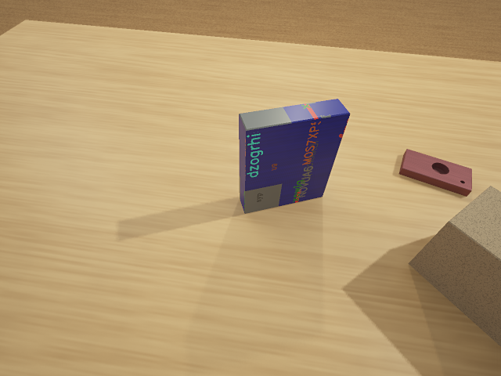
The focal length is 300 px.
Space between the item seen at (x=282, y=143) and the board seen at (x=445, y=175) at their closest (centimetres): 11
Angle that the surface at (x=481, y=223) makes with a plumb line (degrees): 90
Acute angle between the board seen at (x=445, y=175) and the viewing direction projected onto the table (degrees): 65
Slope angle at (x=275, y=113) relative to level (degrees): 0
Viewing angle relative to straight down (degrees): 40
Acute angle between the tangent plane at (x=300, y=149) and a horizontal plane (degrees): 90
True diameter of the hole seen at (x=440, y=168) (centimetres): 2
